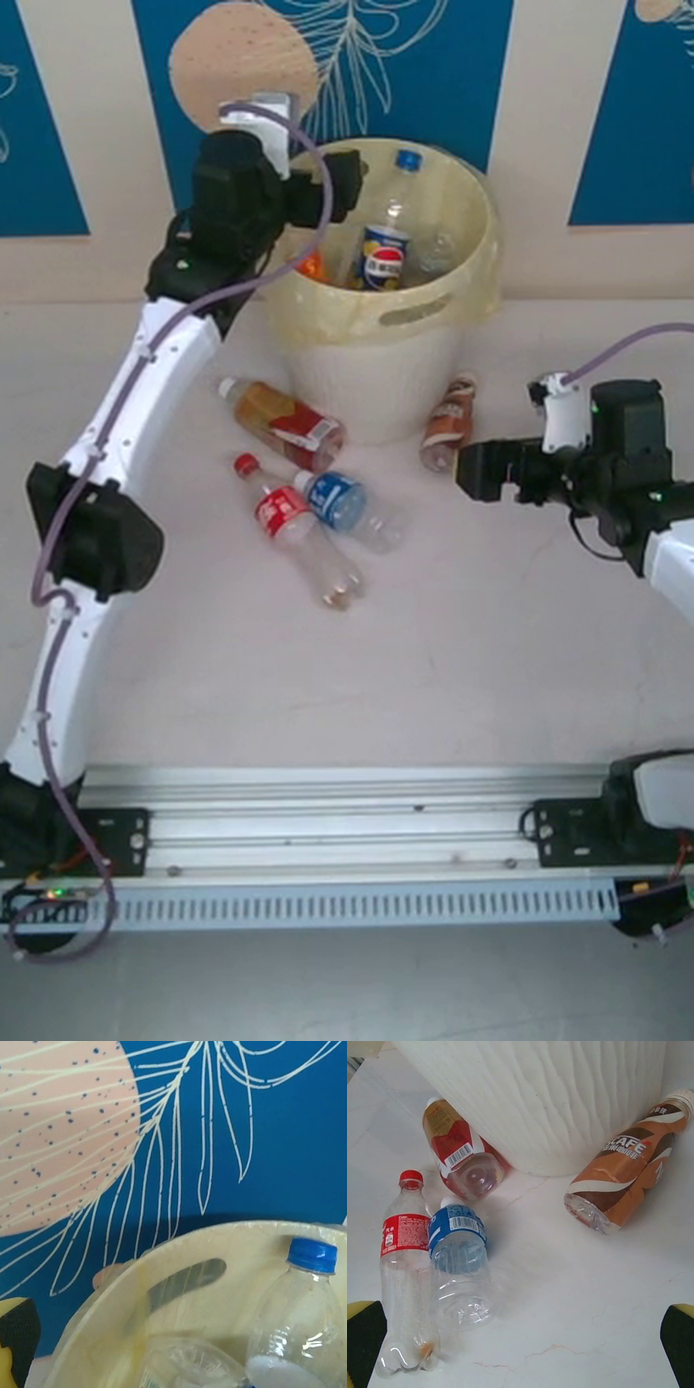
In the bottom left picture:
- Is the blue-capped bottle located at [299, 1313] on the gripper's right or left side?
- right
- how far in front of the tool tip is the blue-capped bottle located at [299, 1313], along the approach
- Something like 3.6 inches.
